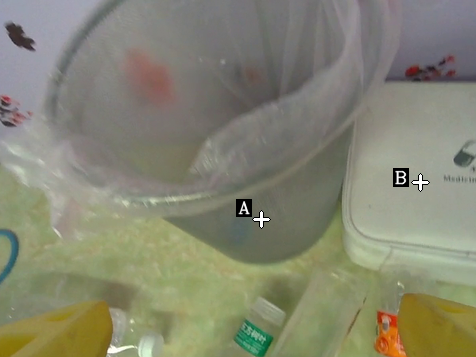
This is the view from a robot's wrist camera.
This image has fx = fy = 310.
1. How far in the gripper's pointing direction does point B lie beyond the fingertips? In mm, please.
approximately 243 mm
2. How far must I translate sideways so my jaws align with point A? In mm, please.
right: 9 mm
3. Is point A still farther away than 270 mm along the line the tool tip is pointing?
nope
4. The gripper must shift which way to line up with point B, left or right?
right
